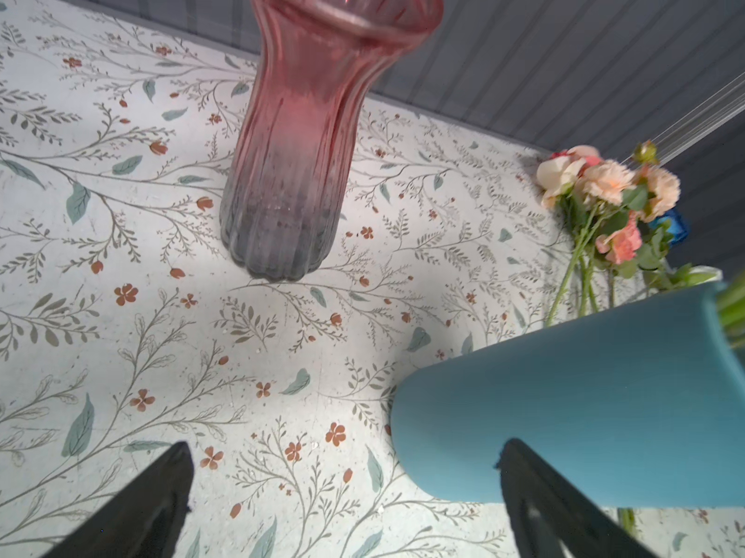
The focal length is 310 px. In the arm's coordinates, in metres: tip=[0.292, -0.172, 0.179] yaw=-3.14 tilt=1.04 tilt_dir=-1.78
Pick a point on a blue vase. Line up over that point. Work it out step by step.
Blue vase: at (623, 390)
Going straight down, the gripper lands at: (269, 467)
Error right in the image ~ 0.104 m
Error up in the image ~ 0.022 m
Image right, in the arm's axes = (cos(yaw), sin(yaw)) = (cos(-3.14), sin(-3.14)) = (-1.000, -0.002)
Image up, in the arm's axes = (-sin(yaw), cos(yaw)) = (0.002, -1.000)
Move = error right * image right + error up * image up = 0.104 * (-1.000, -0.002) + 0.022 * (0.002, -1.000) = (-0.104, -0.022) m
Goal = tip + move = (0.292, -0.172) + (-0.104, -0.022) = (0.188, -0.194) m
Distance to move = sqrt((-0.104)**2 + (-0.022)**2) = 0.106 m
Already lined up (within 0.02 m)? 0.106 >= 0.02, so no
